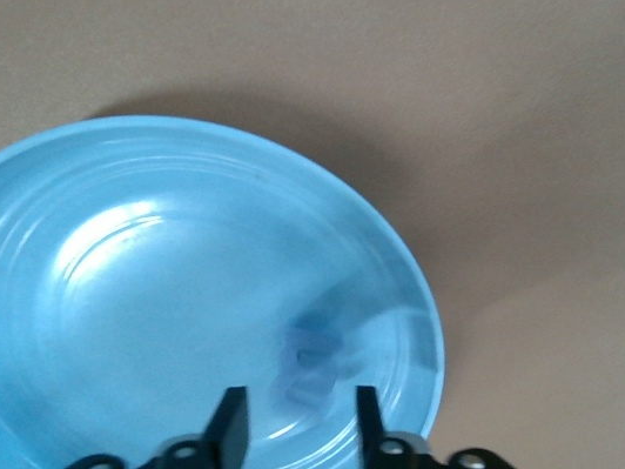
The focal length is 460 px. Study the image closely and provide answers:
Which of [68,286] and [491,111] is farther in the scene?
[68,286]

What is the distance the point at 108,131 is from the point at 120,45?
34mm

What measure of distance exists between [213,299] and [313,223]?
52mm

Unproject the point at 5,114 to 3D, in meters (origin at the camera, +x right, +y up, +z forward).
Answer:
(-0.106, 0.042, 0.161)

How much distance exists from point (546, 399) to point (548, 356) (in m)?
0.024

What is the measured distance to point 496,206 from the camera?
168 millimetres

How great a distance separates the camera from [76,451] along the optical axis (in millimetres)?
204

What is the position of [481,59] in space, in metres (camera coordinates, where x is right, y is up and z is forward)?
(0.056, 0.058, 0.150)

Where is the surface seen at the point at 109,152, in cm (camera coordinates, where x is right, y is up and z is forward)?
(-6.5, 2.6, 14.8)

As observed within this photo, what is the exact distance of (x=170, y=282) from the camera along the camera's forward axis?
178 millimetres

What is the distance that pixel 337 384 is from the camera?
193 mm

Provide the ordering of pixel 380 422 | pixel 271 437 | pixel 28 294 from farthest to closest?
pixel 271 437, pixel 28 294, pixel 380 422

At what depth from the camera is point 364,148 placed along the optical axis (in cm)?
16.2

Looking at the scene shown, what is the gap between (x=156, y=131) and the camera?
5.49 inches

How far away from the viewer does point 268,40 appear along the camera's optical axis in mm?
150

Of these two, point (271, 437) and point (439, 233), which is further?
point (271, 437)

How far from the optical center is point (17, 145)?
0.136 meters

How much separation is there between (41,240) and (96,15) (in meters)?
0.080

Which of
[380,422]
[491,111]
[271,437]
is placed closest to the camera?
[380,422]

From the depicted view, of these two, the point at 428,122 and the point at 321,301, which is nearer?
the point at 428,122

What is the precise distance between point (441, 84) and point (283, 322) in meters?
0.107

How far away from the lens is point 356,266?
0.555 feet

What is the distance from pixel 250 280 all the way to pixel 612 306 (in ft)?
0.490
